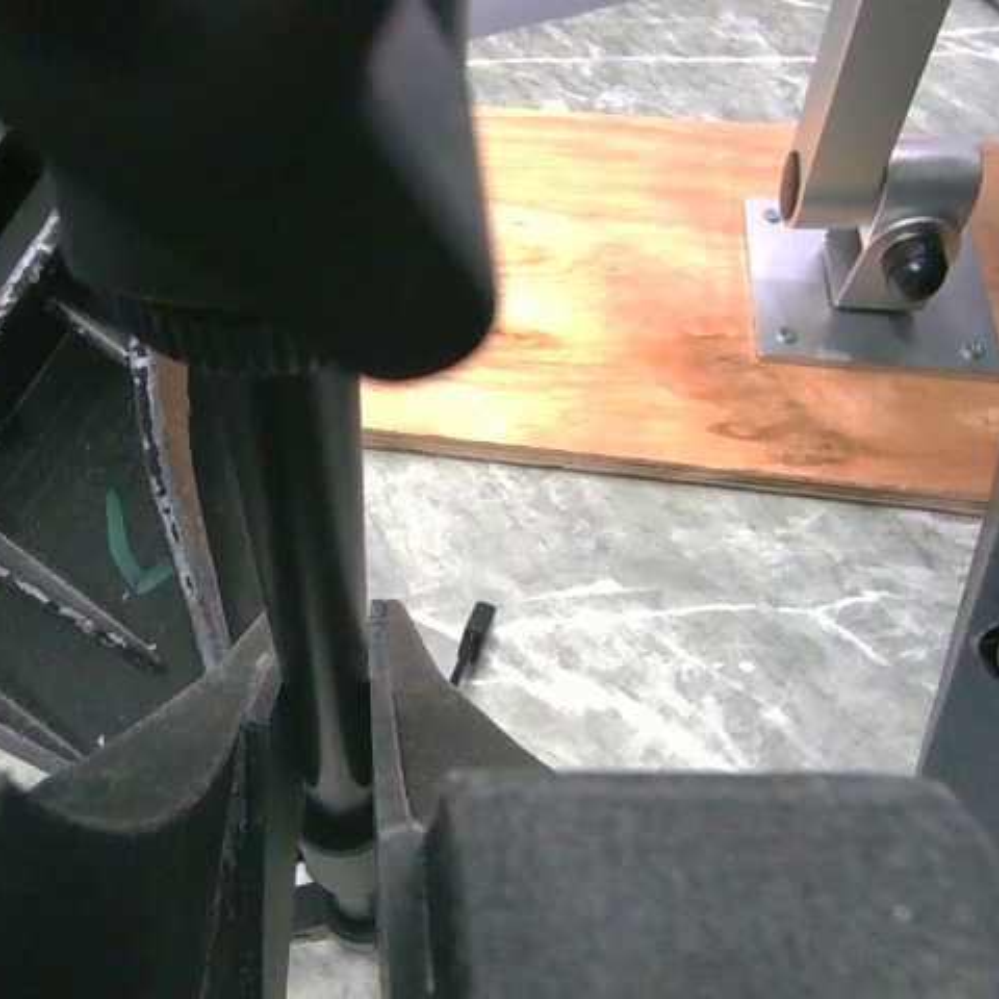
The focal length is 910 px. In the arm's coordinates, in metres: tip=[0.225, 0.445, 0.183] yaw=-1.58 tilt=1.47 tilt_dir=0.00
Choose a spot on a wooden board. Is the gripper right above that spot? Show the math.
Wooden board: pixel (617, 383)
Spot straight below the gripper: (383, 858)
Offset right in the picture ≈ 0.099 m
Offset up in the picture ≈ 0.183 m
Picture right, in the arm's axes = (cos(yaw), sin(yaw)) = (cos(-1.58), sin(-1.58)) = (-0.009, -1.000)
Picture up, in the arm's axes = (-sin(yaw), cos(yaw)) = (1.000, -0.009)
Move = offset right · picture right + offset up · picture up = 0.099 · (-0.009, -1.000) + 0.183 · (1.000, -0.009) = (0.182, -0.101) m
New position = tip + move = (0.225, 0.445) + (0.182, -0.101) = (0.407, 0.344) m
Length of the move = √(0.182² + (-0.101)²) = 0.208 m
Lined up (within 0.02 m)? 0.208 ≥ 0.02, so no
